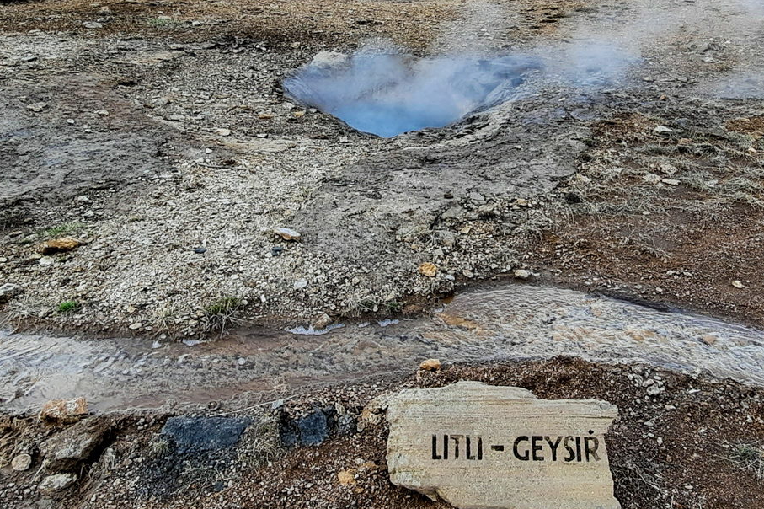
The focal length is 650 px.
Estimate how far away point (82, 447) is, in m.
2.713
